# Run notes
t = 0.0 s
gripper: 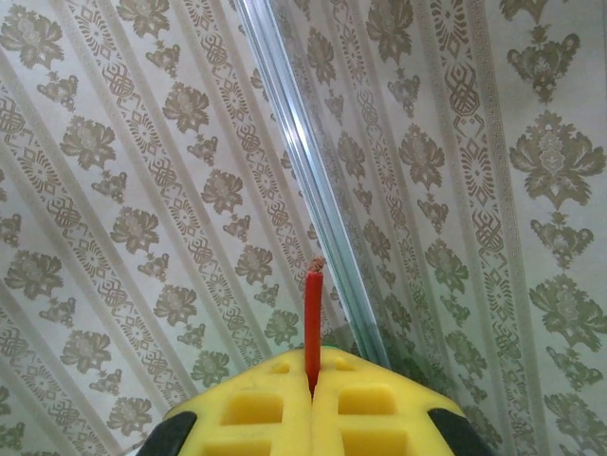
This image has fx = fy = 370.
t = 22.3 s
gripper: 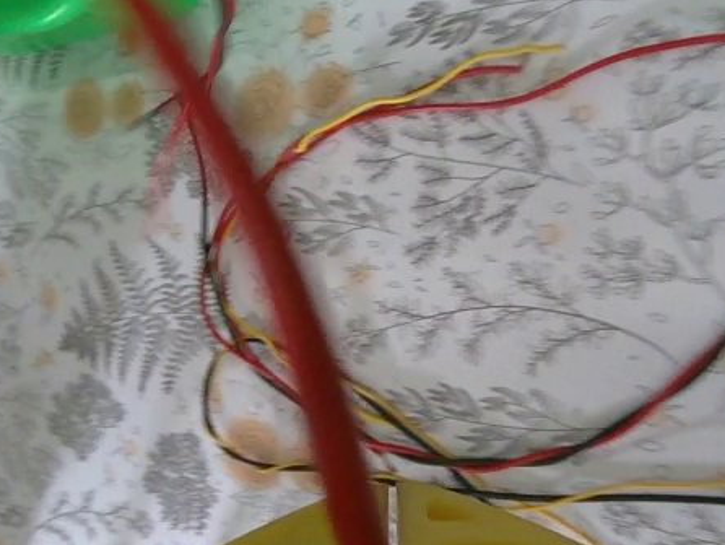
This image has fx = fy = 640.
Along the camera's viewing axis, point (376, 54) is 12.6 inches out.
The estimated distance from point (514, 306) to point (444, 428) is 2.7 inches.
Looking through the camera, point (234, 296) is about 14.4 inches away.
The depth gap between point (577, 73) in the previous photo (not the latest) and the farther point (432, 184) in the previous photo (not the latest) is 6.5 inches.
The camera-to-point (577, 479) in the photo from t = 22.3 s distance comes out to 10.9 inches.
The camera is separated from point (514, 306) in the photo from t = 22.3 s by 11.4 inches.
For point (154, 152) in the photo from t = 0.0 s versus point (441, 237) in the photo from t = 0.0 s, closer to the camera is point (441, 237) in the photo from t = 0.0 s.
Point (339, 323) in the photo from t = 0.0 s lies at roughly 28.7 inches from the camera.
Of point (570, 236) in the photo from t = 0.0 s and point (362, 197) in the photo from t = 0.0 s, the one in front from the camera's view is point (570, 236) in the photo from t = 0.0 s.
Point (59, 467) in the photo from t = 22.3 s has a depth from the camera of 17.3 inches.
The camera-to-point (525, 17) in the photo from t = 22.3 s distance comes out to 11.2 inches.
